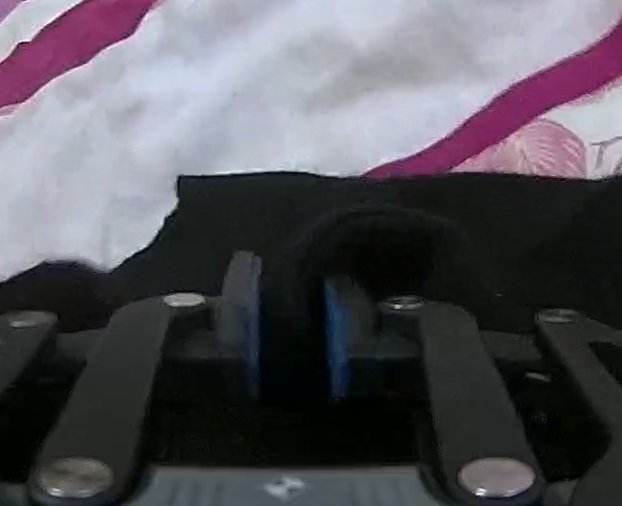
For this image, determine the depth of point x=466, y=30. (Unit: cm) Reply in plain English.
The range from the camera to point x=466, y=30 is 20.7 cm.
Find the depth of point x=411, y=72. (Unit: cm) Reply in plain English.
The estimated depth of point x=411, y=72 from the camera is 21.4 cm.
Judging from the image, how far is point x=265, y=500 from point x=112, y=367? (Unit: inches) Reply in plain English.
Taking depth into account, point x=265, y=500 and point x=112, y=367 are 1.1 in apart.
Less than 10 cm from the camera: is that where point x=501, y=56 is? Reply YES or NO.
NO
